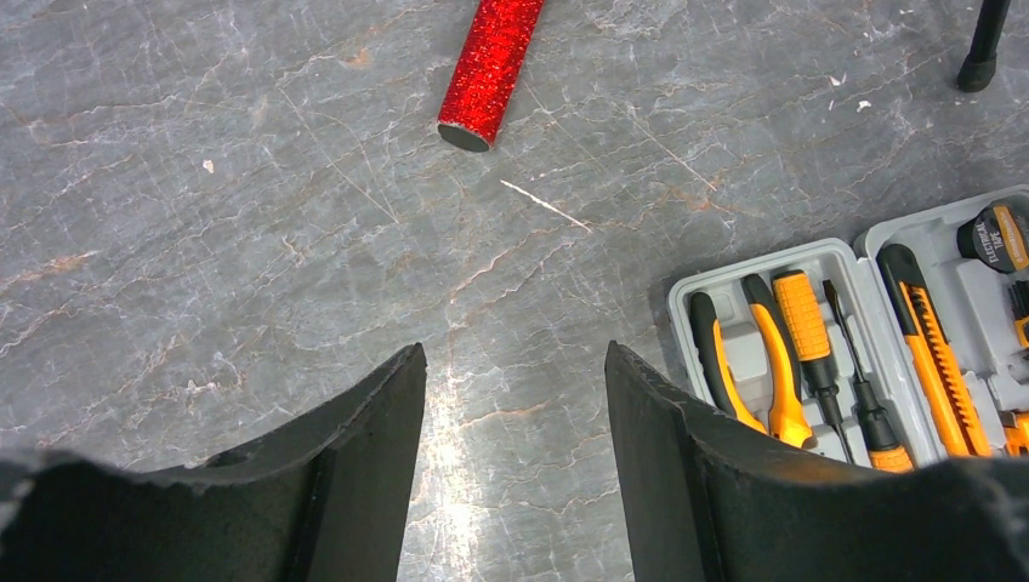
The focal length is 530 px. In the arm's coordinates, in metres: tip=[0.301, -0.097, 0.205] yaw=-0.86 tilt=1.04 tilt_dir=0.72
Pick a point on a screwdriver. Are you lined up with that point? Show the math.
Screwdriver: pixel (795, 294)
Where the gripper would land if lowered vertically: (523, 369)
Error right in the image ≈ 0.167 m
Error up in the image ≈ 0.045 m
Image right, in the arm's axes = (cos(yaw), sin(yaw)) = (cos(-0.86), sin(-0.86)) = (0.652, -0.758)
Image up, in the arm's axes = (-sin(yaw), cos(yaw)) = (0.758, 0.652)
Move = error right · image right + error up · image up = 0.167 · (0.652, -0.758) + 0.045 · (0.758, 0.652) = (0.143, -0.097) m
Goal = tip + move = (0.301, -0.097) + (0.143, -0.097) = (0.444, -0.194) m
Length of the move = √(0.143² + (-0.097)²) = 0.173 m
Lined up (within 0.02 m)? 0.173 ≥ 0.02, so no
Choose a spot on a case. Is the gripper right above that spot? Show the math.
Case: pixel (966, 285)
Where the gripper would land if lowered vertically: (523, 369)
Error right in the image ≈ 0.278 m
Error up in the image ≈ 0.051 m
Image right, in the arm's axes = (cos(yaw), sin(yaw)) = (cos(-0.86), sin(-0.86)) = (0.652, -0.758)
Image up, in the arm's axes = (-sin(yaw), cos(yaw)) = (0.758, 0.652)
Move = error right · image right + error up · image up = 0.278 · (0.652, -0.758) + 0.051 · (0.758, 0.652) = (0.220, -0.177) m
Goal = tip + move = (0.301, -0.097) + (0.220, -0.177) = (0.521, -0.274) m
Length of the move = √(0.220² + (-0.177)²) = 0.282 m
Lined up (within 0.02 m)? 0.282 ≥ 0.02, so no
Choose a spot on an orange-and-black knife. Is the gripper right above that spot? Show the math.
Orange-and-black knife: pixel (955, 417)
Where the gripper would land if lowered vertically: (523, 369)
Error right in the image ≈ 0.262 m
Error up in the image ≈ -0.030 m
Image right, in the arm's axes = (cos(yaw), sin(yaw)) = (cos(-0.86), sin(-0.86)) = (0.652, -0.758)
Image up, in the arm's axes = (-sin(yaw), cos(yaw)) = (0.758, 0.652)
Move = error right · image right + error up · image up = 0.262 · (0.652, -0.758) + (-0.030) · (0.758, 0.652) = (0.148, -0.218) m
Goal = tip + move = (0.301, -0.097) + (0.148, -0.218) = (0.449, -0.315) m
Length of the move = √(0.148² + (-0.218)²) = 0.263 m
Lined up (within 0.02 m)? 0.263 ≥ 0.02, so no
